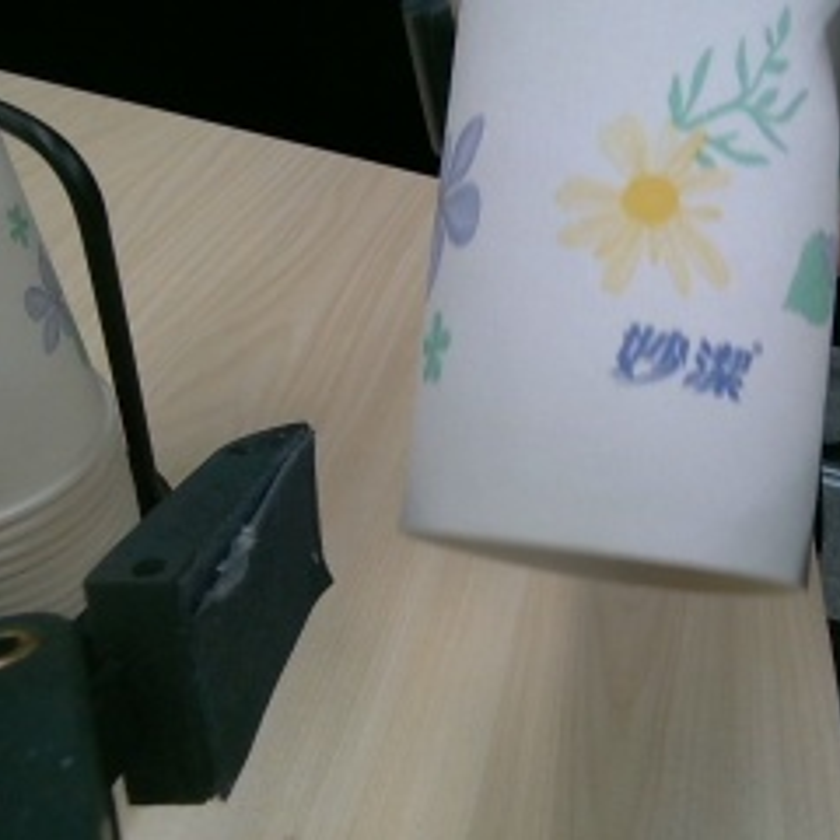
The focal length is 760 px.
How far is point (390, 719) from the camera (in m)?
0.217
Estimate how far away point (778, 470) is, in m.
0.092
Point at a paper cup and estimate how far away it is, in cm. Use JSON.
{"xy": [635, 236], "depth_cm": 8.5}
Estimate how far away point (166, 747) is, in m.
0.069
